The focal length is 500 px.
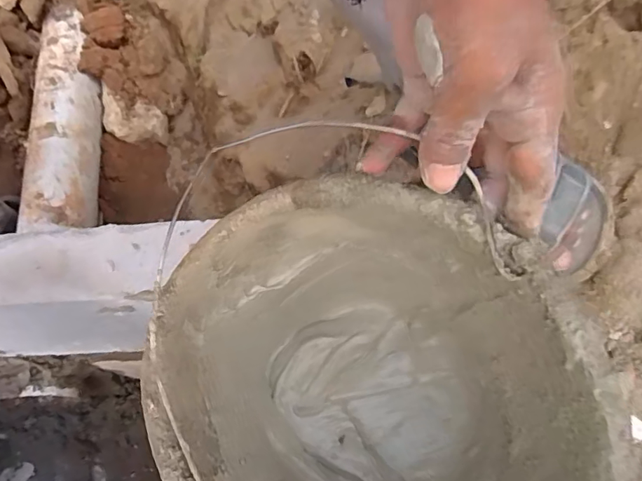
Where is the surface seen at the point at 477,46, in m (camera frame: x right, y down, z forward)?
(0.059, -0.073, 0.212)

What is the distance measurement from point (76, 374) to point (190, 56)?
543 millimetres

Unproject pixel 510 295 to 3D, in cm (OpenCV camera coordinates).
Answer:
(9.6, 3.0, 26.3)

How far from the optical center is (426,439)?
0.36 m

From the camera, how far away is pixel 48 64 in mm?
853

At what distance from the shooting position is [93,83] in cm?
86.1

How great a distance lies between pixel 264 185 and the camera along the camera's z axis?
75.4 cm

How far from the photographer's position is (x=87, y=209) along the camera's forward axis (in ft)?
2.57

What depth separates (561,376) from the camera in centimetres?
25.2

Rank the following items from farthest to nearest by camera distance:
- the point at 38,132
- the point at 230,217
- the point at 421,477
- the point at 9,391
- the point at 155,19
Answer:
1. the point at 155,19
2. the point at 38,132
3. the point at 9,391
4. the point at 421,477
5. the point at 230,217

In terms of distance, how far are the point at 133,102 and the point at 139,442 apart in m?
0.58

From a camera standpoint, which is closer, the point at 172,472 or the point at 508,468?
the point at 172,472

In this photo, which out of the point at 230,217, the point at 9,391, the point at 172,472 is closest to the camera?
the point at 172,472

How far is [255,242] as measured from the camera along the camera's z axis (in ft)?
0.97

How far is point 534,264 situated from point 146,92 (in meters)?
0.80

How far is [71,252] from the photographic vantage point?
0.43m

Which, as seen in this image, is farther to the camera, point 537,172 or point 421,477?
point 421,477

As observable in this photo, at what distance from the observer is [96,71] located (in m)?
0.86

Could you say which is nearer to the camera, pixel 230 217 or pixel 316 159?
pixel 230 217

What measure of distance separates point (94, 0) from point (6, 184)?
358mm

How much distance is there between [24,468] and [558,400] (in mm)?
839

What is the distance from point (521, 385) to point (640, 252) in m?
0.33

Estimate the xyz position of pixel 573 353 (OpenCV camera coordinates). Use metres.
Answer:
(0.117, 0.054, 0.239)
